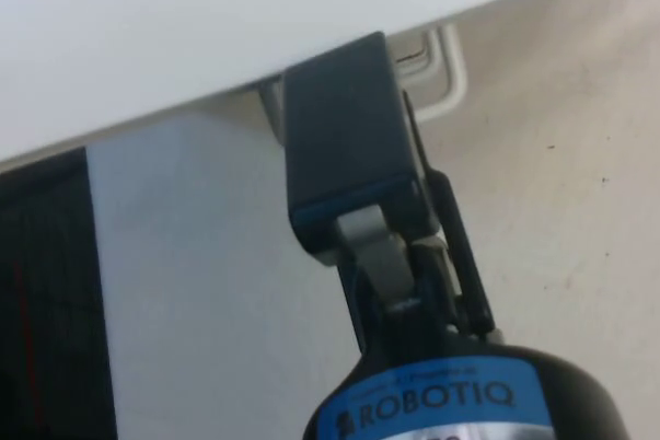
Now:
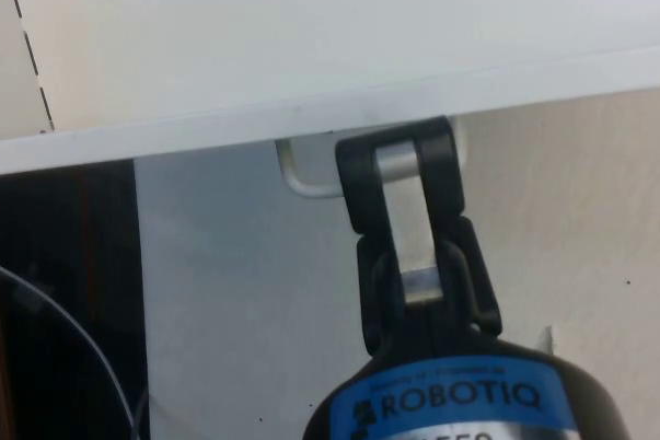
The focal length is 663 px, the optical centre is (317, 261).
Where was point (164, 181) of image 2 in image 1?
[141, 384]
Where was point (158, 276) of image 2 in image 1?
out of view
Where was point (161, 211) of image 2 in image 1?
[138, 411]
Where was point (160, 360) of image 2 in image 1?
out of view
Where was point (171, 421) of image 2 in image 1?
out of view
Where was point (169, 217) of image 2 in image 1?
[146, 416]
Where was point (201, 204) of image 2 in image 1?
[178, 403]
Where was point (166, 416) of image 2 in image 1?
out of view
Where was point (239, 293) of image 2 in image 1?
out of view
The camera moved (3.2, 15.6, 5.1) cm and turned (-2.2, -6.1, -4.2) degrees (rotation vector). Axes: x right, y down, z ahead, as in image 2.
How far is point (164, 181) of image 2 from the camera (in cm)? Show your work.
Match in image 1: (141, 384)
Lens distortion: small
Corrected for the turn = (141, 384) rotated by (2.2, 6.1, 4.2) degrees = (208, 345)
Shift in y = 345 - 181 = 164 px
Pixels from centre = 345 - 261 = 84 px
Depth = (focal length * move down - pixels from centre * move ahead) / shift = (663 * 15.6 - 84 * 5.1) / 164 = (10342.8 - 428.4) / 164 = 9914.4 / 164 = 60.5 cm
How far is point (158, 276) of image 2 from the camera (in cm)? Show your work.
Match in image 1: out of view, so can't triangulate
Depth by eye ~ 64.2 cm
